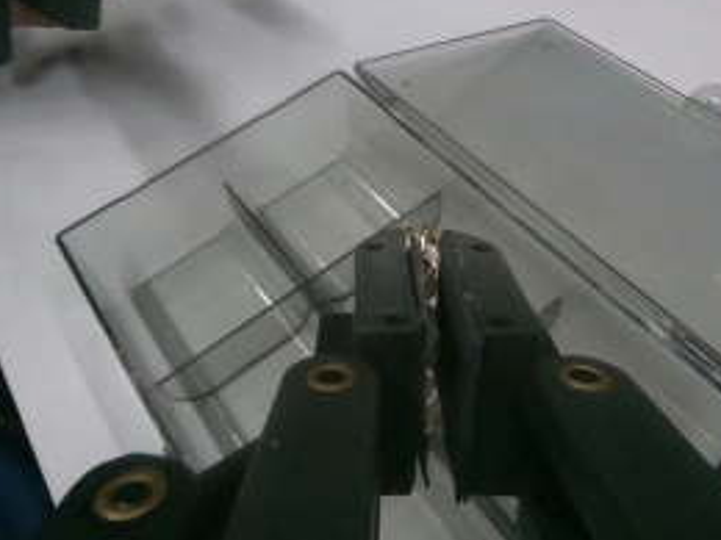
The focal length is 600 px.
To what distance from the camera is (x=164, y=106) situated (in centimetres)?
29.7

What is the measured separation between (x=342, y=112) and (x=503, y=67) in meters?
0.09

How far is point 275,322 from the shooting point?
0.21m

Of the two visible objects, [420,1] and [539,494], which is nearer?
[539,494]

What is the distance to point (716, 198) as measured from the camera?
0.23 m

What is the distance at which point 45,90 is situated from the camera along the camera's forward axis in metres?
0.31

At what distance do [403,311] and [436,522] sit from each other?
0.13 metres

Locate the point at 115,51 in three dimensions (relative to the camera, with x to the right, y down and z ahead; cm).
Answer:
(-13.5, -12.0, 32.6)

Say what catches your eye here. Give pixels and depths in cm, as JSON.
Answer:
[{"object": "tray", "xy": [234, 283], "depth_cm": 23.6}]

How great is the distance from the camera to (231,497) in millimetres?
65

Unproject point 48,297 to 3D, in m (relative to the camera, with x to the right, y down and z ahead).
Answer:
(-0.126, 0.011, 0.243)

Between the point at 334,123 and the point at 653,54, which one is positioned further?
the point at 653,54

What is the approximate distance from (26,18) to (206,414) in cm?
22.0

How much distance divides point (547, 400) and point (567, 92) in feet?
0.78

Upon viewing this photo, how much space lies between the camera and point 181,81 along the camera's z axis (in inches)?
12.04

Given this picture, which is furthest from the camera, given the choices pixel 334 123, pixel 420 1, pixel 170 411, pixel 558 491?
pixel 420 1

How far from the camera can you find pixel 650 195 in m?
0.24

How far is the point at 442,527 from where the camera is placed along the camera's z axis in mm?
183
